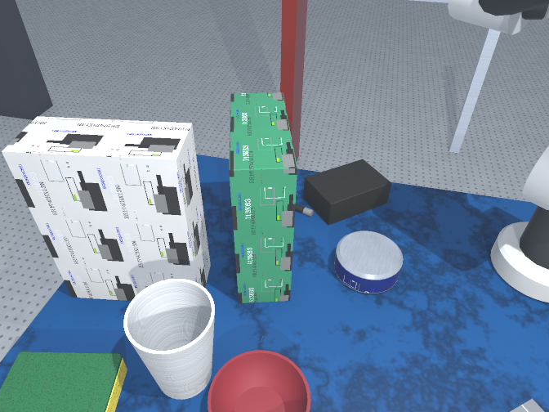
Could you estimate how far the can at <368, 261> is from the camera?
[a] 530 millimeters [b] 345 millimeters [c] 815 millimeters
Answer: a
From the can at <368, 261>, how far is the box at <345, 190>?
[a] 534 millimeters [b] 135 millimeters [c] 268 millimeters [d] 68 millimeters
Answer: b
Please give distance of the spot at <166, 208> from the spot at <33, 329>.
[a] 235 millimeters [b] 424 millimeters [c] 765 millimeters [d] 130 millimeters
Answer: a
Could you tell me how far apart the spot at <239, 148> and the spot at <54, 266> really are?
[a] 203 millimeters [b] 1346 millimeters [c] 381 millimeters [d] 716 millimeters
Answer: b
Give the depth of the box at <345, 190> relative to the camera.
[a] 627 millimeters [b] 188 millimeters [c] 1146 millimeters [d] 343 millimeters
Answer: a
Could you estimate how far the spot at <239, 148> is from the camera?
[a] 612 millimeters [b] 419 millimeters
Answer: b
